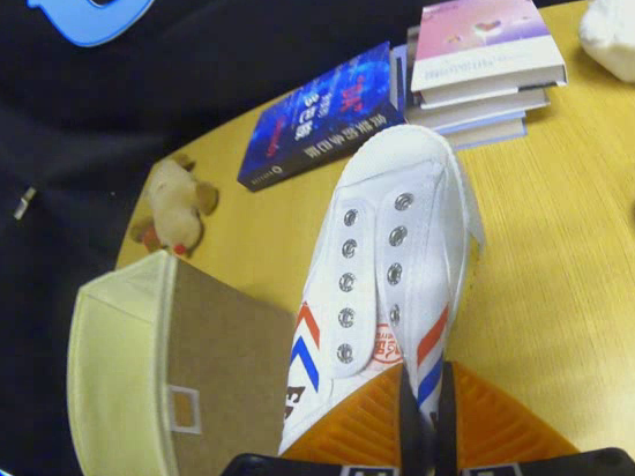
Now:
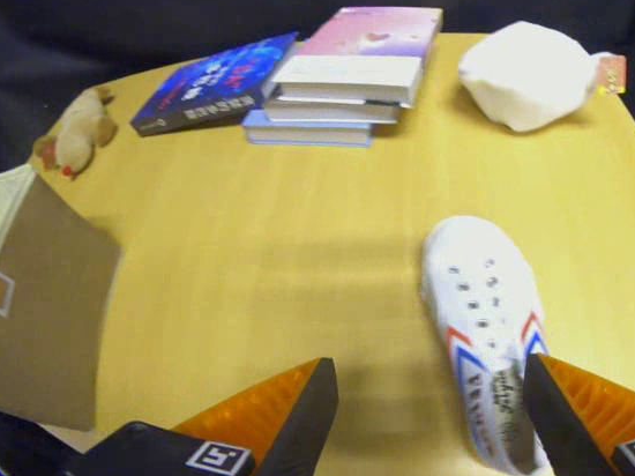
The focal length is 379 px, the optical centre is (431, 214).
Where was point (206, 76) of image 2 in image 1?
[309, 110]
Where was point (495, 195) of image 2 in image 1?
out of view
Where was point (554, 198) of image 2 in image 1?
out of view
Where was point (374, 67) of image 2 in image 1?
[516, 52]
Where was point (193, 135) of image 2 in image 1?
[320, 174]
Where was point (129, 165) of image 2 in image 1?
[254, 225]
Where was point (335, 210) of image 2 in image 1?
[531, 203]
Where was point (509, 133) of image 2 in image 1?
out of view
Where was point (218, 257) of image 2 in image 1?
hidden
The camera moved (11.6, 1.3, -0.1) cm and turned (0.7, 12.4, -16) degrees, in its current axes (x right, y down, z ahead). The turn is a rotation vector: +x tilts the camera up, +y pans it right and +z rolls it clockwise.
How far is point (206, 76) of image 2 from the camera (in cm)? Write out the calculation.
Same point in image 1: (309, 110)
Lens distortion: too large to triangulate
Depth ≈ 46.9 cm
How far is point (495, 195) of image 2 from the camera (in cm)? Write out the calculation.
Same point in image 1: out of view, so can't triangulate
Depth ≈ 38.3 cm
